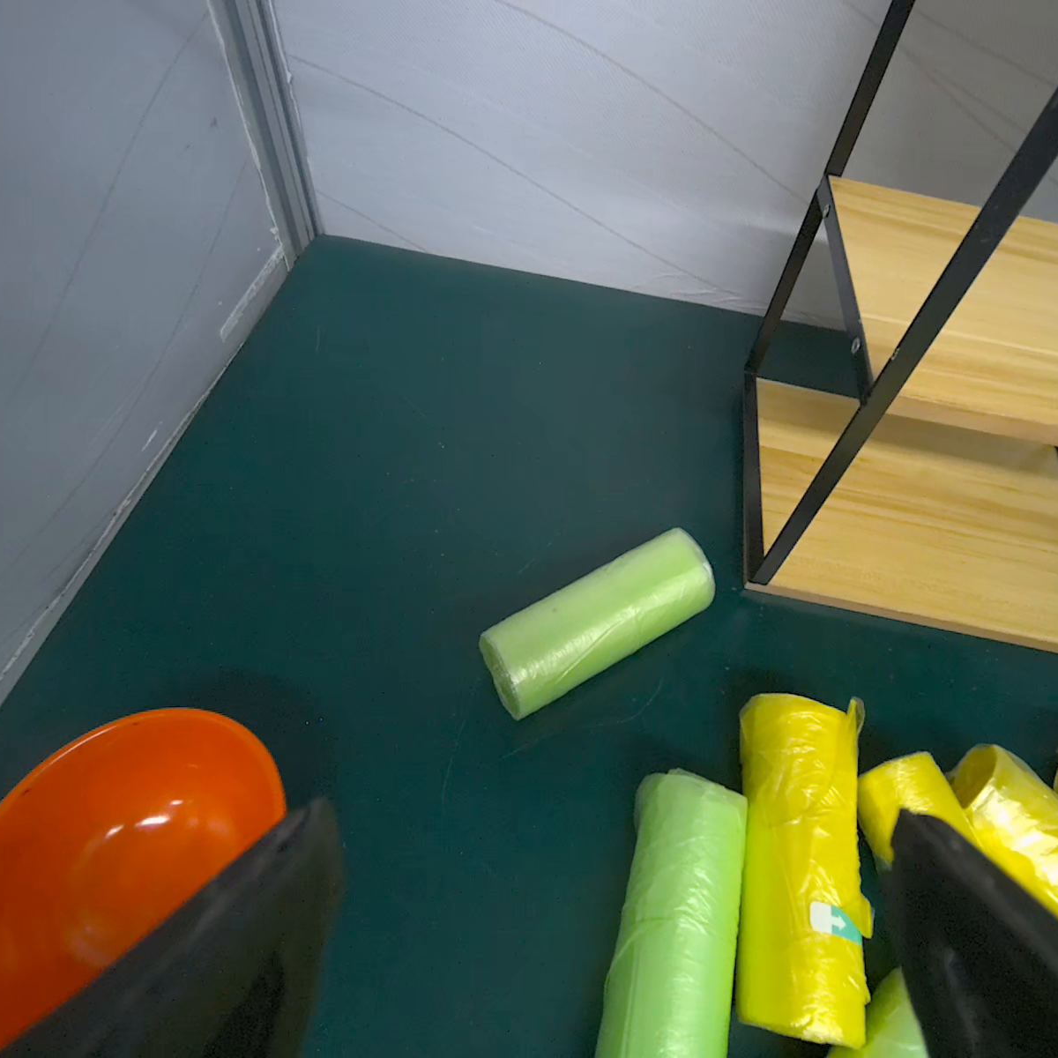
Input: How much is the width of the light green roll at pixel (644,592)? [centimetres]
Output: Probably around 4.9 centimetres.
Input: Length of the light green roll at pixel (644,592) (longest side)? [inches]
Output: close to 5.4 inches
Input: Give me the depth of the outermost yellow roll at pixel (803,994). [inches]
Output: Approximately 9.4 inches.
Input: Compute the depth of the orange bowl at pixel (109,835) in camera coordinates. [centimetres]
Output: 25.4 centimetres.
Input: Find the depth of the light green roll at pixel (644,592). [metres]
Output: 0.341 metres.
